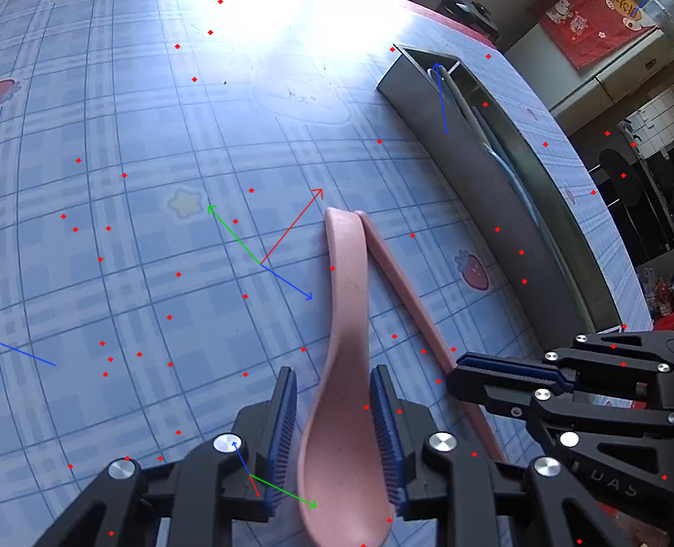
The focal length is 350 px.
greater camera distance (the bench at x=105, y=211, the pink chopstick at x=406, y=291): The pink chopstick.
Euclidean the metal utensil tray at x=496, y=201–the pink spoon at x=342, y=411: 16.5 cm.
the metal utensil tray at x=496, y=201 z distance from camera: 20.8 cm.
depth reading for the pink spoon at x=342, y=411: 12.6 cm.
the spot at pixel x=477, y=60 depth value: 42.5 cm.
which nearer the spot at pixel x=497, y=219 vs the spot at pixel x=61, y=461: The spot at pixel x=61, y=461.
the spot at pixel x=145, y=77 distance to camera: 15.2 cm.
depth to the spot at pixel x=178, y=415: 10.6 cm.
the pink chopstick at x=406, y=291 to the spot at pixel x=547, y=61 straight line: 192.9 cm.
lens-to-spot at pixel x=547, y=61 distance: 132.4 cm.
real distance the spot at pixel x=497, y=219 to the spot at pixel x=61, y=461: 26.2 cm.
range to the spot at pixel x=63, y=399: 8.7 cm.
